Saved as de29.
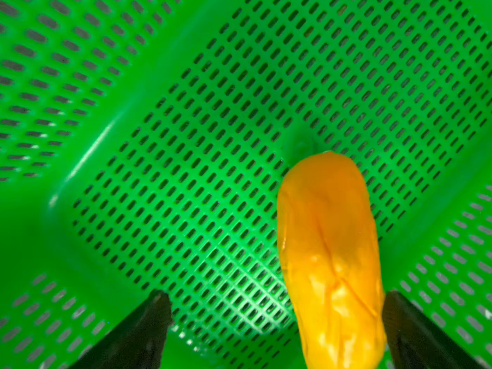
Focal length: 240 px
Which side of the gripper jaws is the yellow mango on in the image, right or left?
right
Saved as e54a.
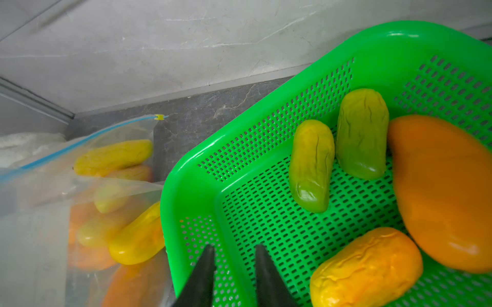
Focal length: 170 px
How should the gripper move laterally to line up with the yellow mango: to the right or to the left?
left
